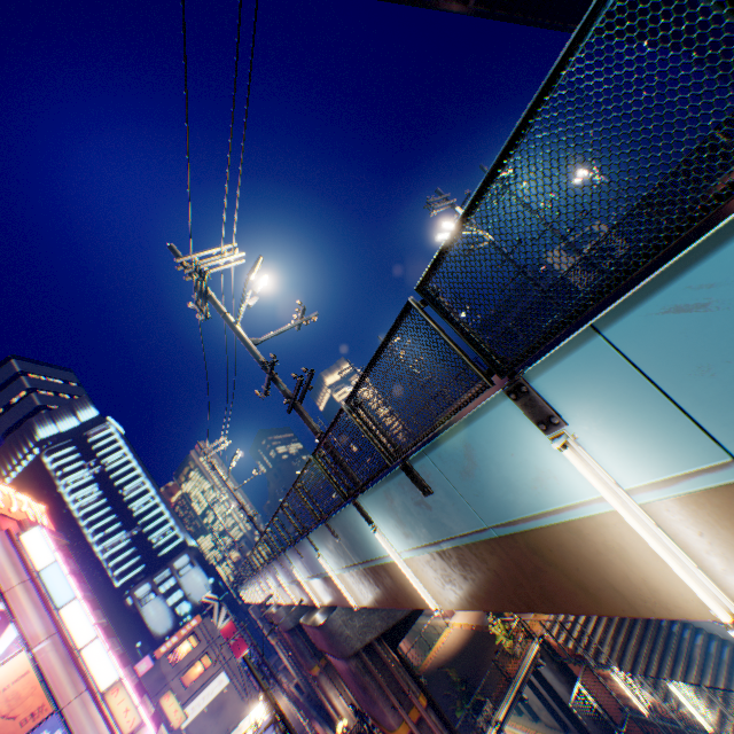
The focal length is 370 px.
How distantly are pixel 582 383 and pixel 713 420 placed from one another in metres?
0.80

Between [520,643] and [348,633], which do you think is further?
[520,643]

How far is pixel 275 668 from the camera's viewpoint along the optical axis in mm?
50812

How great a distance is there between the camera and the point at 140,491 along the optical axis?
7806cm

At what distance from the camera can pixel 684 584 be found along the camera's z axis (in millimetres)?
3131

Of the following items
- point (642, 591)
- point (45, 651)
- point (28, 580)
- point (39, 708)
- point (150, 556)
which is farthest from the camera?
point (150, 556)

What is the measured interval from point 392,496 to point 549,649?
66.7 feet

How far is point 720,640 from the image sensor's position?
53.8 feet

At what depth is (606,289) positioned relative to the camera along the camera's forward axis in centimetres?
240

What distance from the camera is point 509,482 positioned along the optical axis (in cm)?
402

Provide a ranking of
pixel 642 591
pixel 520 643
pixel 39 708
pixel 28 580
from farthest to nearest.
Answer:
1. pixel 28 580
2. pixel 39 708
3. pixel 520 643
4. pixel 642 591

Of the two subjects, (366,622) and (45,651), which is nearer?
(366,622)

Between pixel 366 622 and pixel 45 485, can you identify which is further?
pixel 45 485

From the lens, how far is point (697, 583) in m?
2.92

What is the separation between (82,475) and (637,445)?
3860 inches

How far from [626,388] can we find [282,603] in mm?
27854

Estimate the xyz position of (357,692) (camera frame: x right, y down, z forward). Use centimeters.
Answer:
(-37, 1224, 1381)

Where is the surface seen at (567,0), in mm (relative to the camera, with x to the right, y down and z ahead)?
(11204, -20515, 20547)

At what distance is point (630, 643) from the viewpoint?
56.6 feet

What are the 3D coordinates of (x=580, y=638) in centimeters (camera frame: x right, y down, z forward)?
(1068, 1355, 1833)

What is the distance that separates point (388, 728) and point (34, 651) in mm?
28197

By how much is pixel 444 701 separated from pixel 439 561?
20775 millimetres

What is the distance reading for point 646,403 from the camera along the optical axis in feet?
8.72
